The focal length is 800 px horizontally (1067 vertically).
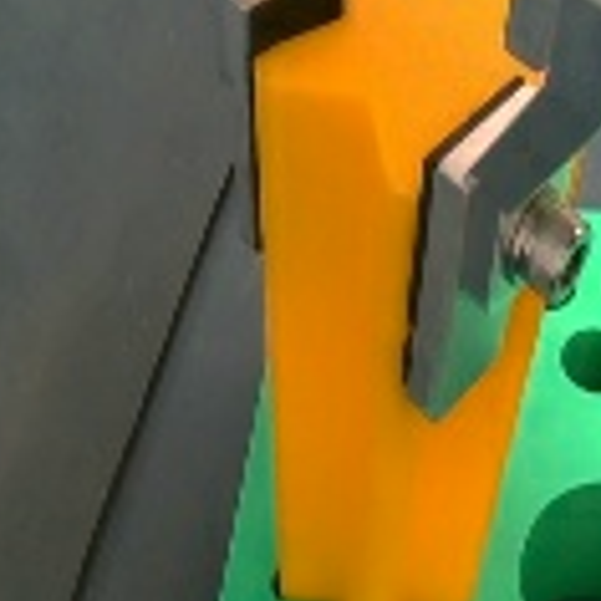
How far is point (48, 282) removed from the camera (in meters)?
0.320

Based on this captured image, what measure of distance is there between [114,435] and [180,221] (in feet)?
0.301

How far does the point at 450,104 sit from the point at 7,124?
24.6cm

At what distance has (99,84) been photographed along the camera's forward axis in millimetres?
370

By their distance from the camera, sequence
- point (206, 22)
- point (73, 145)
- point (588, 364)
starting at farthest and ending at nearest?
1. point (206, 22)
2. point (73, 145)
3. point (588, 364)

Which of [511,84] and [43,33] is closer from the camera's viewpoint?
[511,84]

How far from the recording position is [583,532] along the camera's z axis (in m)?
0.241

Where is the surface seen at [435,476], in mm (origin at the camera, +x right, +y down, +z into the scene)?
(30, 29, 174)

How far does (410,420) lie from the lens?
0.161 m

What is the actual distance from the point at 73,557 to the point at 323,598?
0.391ft

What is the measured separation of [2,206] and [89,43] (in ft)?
0.277

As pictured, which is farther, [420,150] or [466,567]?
[466,567]

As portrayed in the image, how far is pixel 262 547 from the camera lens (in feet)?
0.764

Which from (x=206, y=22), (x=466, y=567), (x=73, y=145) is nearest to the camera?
(x=466, y=567)

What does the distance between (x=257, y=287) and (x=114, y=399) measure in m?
0.081

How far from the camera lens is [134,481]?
0.318 metres

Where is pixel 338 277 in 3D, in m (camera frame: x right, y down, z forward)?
(0.007, -0.003, 0.145)

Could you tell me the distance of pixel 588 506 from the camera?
0.235 meters

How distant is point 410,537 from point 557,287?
8.0cm

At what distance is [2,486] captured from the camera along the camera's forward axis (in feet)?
0.918

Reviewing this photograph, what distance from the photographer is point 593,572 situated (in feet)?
0.824

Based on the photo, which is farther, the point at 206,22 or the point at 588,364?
the point at 206,22

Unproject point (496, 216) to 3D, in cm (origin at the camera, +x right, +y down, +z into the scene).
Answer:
(2.9, -0.9, 12.0)
